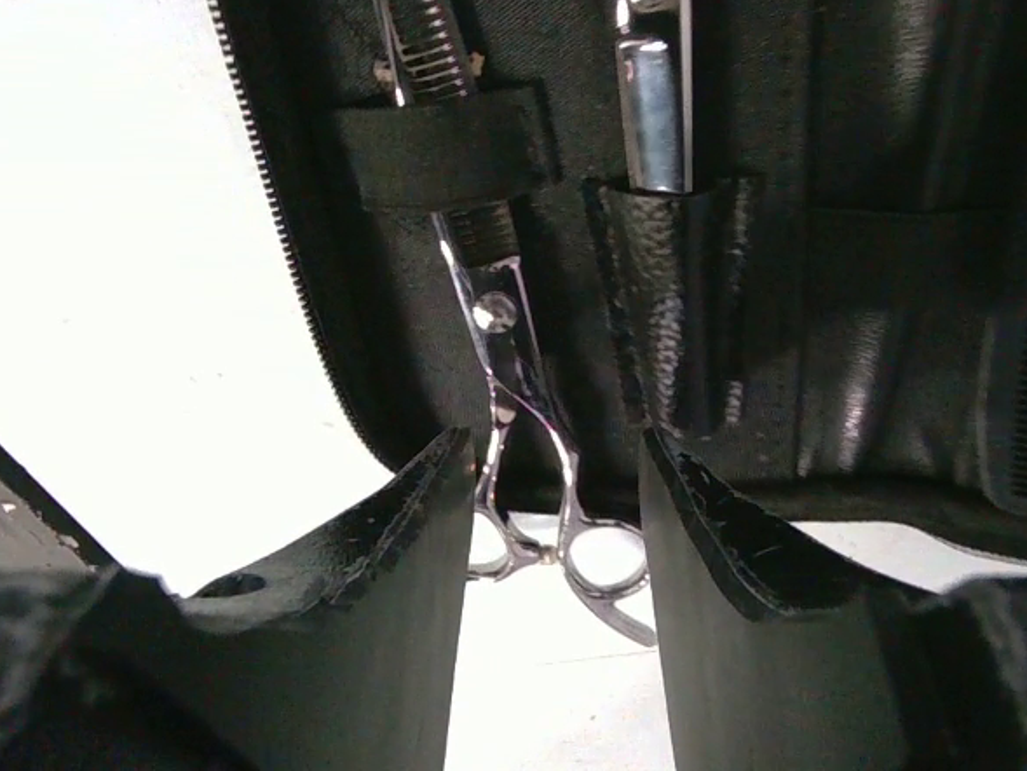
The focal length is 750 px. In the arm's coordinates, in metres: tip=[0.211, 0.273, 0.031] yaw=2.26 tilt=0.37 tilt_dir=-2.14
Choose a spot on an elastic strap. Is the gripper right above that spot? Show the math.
Elastic strap: pixel (447, 150)
Where the gripper would land: (560, 420)
Gap right in the image ≈ -0.020 m
Gap up in the image ≈ 0.056 m
Image right, in the arm's axes = (cos(yaw), sin(yaw)) = (cos(2.26), sin(2.26)) = (-0.636, 0.772)
Image up, in the arm's axes = (-sin(yaw), cos(yaw)) = (-0.772, -0.636)
Move = gap right × image right + gap up × image up = -0.020 × (-0.636, 0.772) + 0.056 × (-0.772, -0.636) = (-0.031, -0.051) m
Target = tip + move = (0.211, 0.273) + (-0.031, -0.051) = (0.180, 0.222) m
Distance to move = √((-0.031)² + (-0.051)²) = 0.060 m
Lined up (within 0.02 m)? 0.060 ≥ 0.02, so no
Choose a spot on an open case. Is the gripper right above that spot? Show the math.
Open case: pixel (879, 283)
Where the gripper would land: (560, 420)
Gap right in the image ≈ 0.056 m
Gap up in the image ≈ 0.034 m
Image right, in the arm's axes = (cos(yaw), sin(yaw)) = (cos(2.26), sin(2.26)) = (-0.636, 0.772)
Image up, in the arm's axes = (-sin(yaw), cos(yaw)) = (-0.772, -0.636)
Move = gap right × image right + gap up × image up = 0.056 × (-0.636, 0.772) + 0.034 × (-0.772, -0.636) = (-0.062, 0.022) m
Target = tip + move = (0.211, 0.273) + (-0.062, 0.022) = (0.149, 0.295) m
Distance to move = √((-0.062)² + 0.022²) = 0.066 m
Lined up (within 0.02 m)? 0.066 ≥ 0.02, so no
